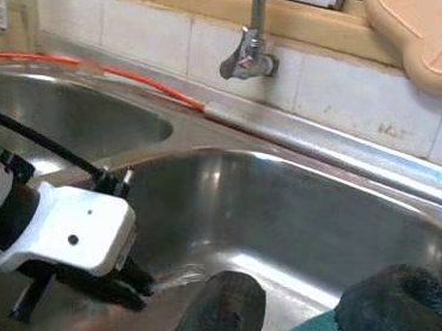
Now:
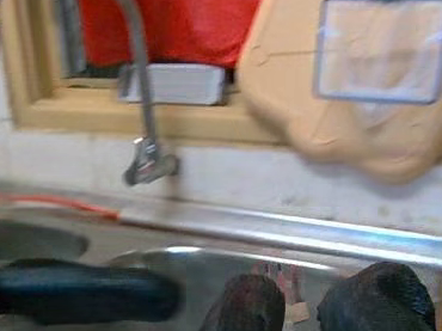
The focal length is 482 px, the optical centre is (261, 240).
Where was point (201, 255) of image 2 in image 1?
[282, 166]
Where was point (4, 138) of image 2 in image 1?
[103, 3]
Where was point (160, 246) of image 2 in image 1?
[242, 149]
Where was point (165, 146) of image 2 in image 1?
[267, 43]
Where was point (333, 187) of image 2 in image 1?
[438, 124]
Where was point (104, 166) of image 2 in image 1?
[199, 53]
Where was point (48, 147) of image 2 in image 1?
[145, 22]
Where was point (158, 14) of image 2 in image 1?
out of view
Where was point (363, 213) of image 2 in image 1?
out of view
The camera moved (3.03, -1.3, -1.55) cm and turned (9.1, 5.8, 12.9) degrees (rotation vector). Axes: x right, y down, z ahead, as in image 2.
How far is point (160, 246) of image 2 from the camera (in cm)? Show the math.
In image 1: (242, 149)
Lens distortion: small
With the camera's turn undone = (242, 149) rotated by (-9.1, -5.8, -12.9) degrees = (183, 237)
Shift in x = 183 - 160 = 23 px
Pixels from centre = 183 - 261 = -78 px
Depth = (focal length * move right - pixels from centre * move ahead) / shift = (482 * 3.03 - (-78) * (-1.55)) / 23 = (1460.46 - 120.9) / 23 = 1339.56 / 23 = 58.2 cm
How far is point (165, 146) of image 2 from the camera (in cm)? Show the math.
In image 1: (267, 43)
Lens distortion: small
With the camera's turn undone = (267, 43) rotated by (-9.1, -5.8, -12.9) degrees = (185, 135)
Shift in x = 185 - 165 = 20 px
Pixels from centre = 185 - 261 = -76 px
Depth = (focal length * move right - pixels from centre * move ahead) / shift = (482 * 3.03 - (-76) * (-1.55)) / 20 = (1460.46 - 117.8) / 20 = 1342.66 / 20 = 67.1 cm
